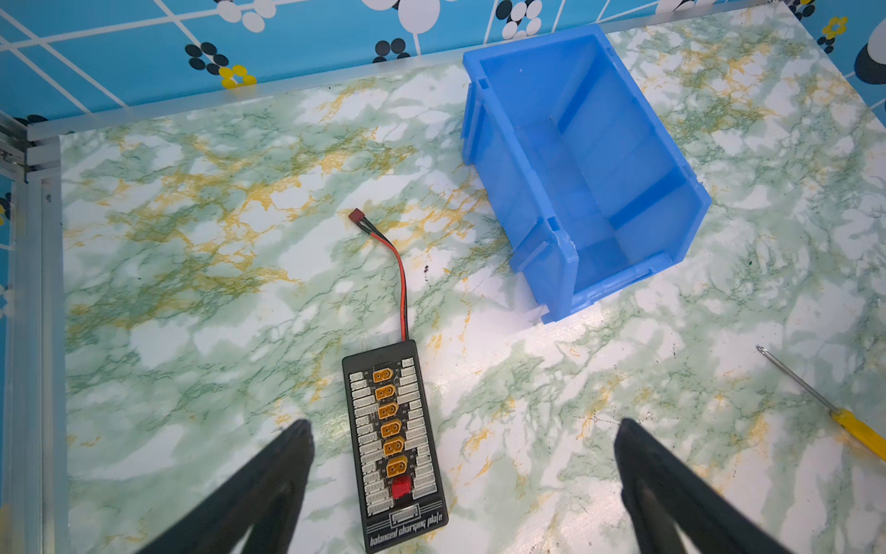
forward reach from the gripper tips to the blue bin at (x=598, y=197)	31.2 cm
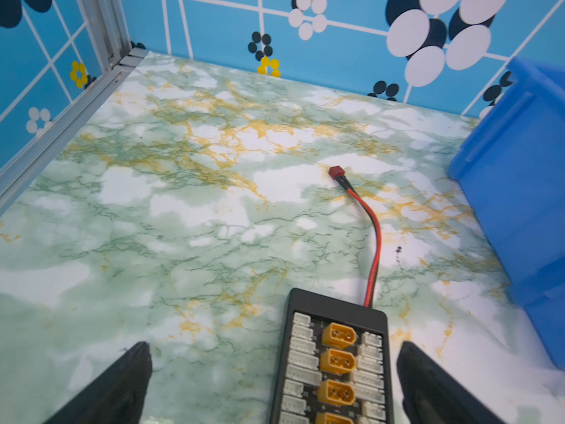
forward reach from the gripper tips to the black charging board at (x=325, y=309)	6.2 cm
